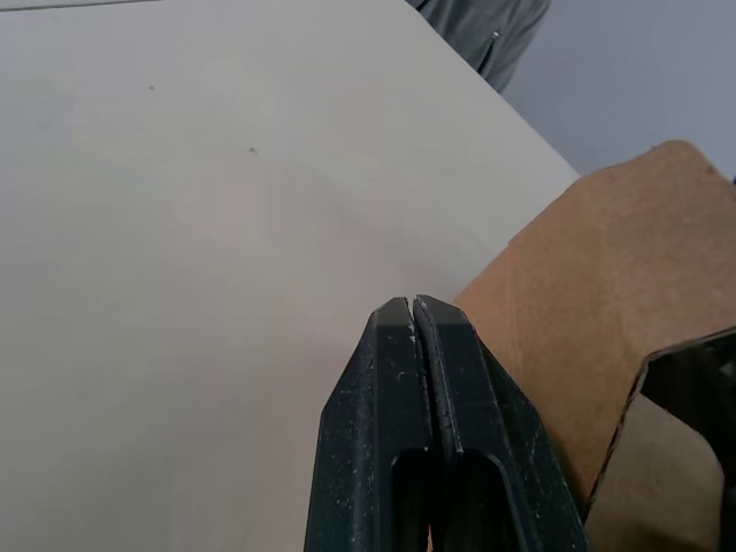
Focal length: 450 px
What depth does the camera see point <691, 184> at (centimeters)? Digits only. 8.1
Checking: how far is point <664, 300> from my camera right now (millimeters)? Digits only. 68
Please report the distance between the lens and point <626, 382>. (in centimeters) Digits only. 6.5
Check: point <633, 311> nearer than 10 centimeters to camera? Yes
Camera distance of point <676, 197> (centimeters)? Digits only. 8.1
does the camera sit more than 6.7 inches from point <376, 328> No
